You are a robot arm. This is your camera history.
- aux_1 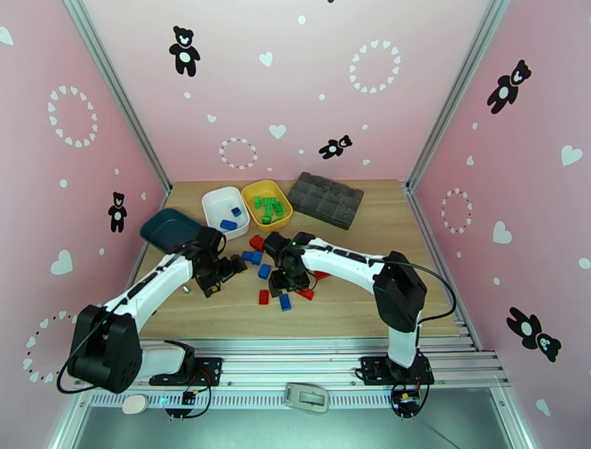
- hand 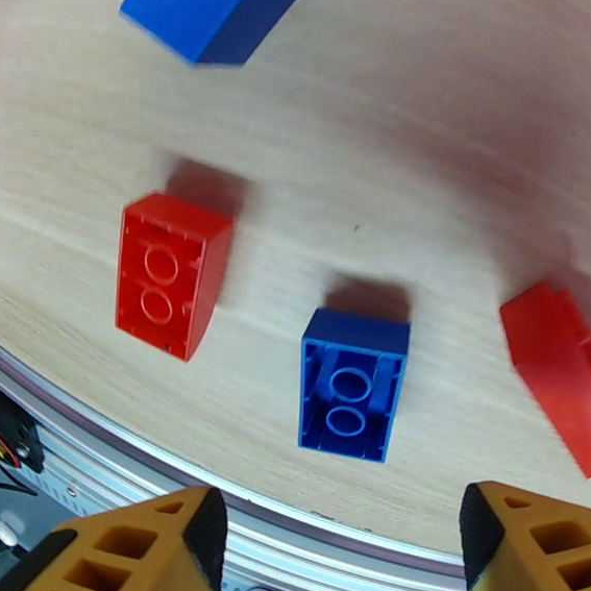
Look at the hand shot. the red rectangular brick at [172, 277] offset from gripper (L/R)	5.4cm to the left
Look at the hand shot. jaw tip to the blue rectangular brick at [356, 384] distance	5.3cm
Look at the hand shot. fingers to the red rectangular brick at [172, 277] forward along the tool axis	6.1cm
